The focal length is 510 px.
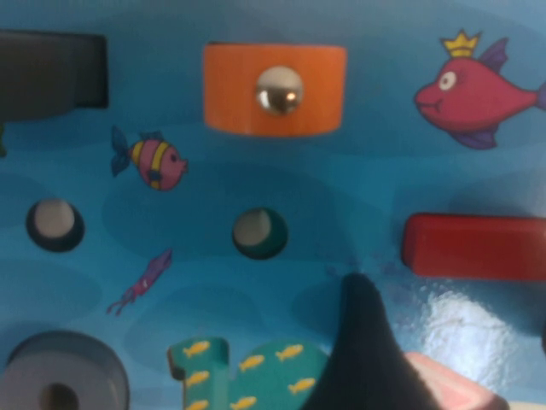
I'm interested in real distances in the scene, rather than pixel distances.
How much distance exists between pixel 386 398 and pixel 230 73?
54mm

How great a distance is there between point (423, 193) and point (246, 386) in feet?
0.212

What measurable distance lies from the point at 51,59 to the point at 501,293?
109 mm

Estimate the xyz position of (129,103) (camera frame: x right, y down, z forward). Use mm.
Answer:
(-30, -23, 114)

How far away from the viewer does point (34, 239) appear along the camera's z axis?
0.407 feet

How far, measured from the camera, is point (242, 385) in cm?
13.1

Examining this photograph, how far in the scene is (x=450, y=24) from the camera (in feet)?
0.351

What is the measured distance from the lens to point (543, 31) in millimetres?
107

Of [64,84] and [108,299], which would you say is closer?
[64,84]

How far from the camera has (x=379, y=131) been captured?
11.3 centimetres

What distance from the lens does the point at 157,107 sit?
11.4 centimetres

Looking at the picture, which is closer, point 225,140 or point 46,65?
point 46,65

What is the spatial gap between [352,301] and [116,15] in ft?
0.250

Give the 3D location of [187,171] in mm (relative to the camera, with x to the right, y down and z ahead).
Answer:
(-18, -9, 118)

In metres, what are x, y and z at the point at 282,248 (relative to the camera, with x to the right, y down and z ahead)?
(0.004, 0.009, 0.122)

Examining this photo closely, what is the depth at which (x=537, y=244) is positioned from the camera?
114mm

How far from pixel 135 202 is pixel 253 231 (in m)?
0.028

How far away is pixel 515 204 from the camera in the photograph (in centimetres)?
11.7

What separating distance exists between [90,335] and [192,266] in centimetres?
3.2

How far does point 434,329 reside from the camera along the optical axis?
0.418ft
